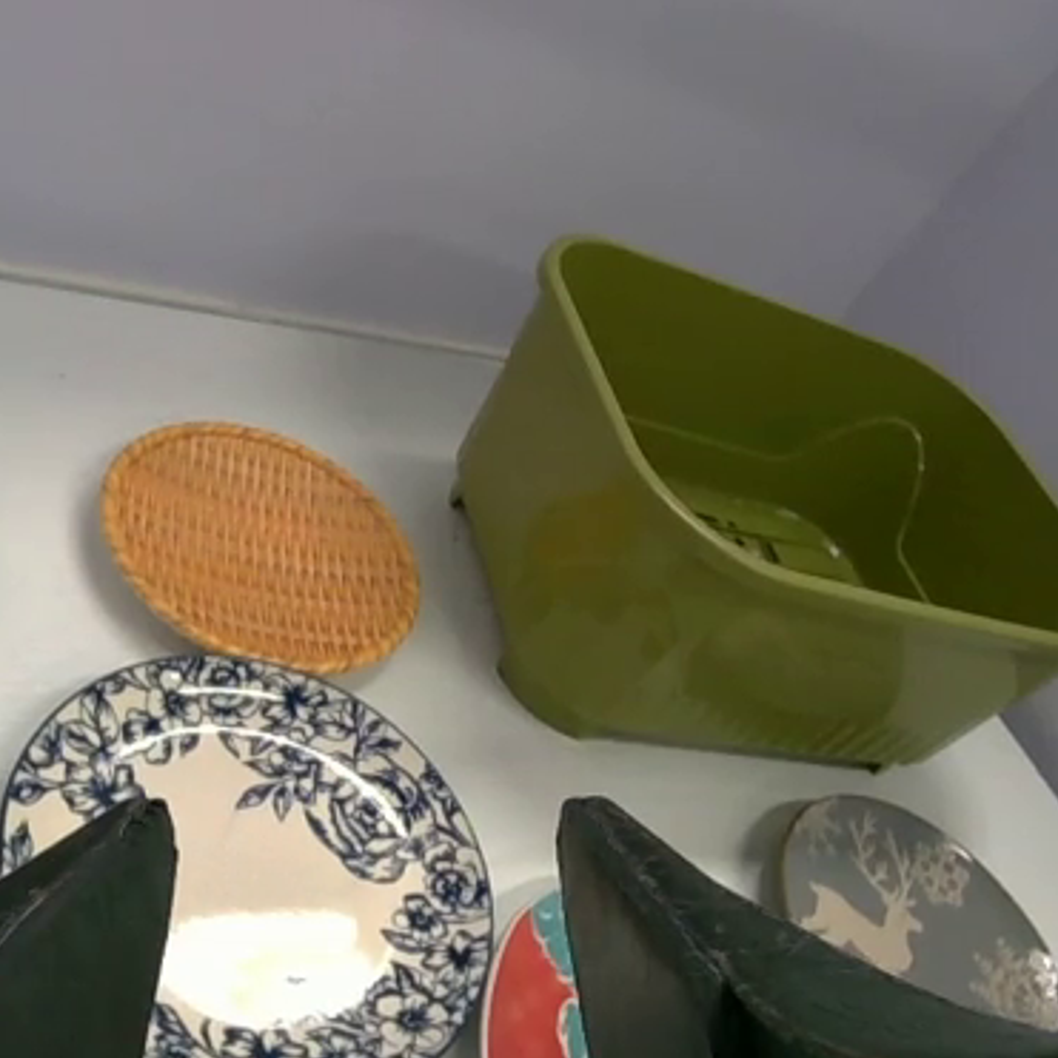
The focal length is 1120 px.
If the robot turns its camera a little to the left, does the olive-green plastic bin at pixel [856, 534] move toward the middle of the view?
No

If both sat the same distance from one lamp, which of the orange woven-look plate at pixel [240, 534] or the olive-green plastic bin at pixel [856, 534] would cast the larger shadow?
The olive-green plastic bin

